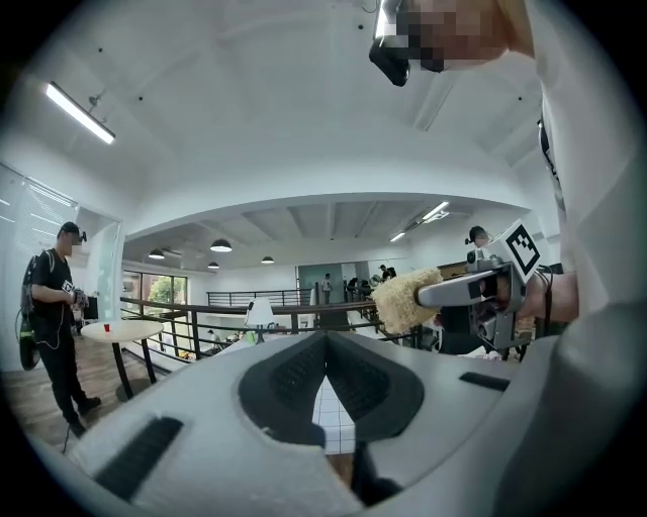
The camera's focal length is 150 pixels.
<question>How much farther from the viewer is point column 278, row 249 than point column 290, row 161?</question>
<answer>5.44 metres</answer>
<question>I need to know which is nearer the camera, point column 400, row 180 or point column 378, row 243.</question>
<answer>point column 400, row 180</answer>
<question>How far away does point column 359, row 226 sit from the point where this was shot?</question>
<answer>6.24 metres</answer>
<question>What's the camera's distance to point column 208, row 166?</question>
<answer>1.73 metres</answer>
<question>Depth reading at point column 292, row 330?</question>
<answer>1.41 metres</answer>
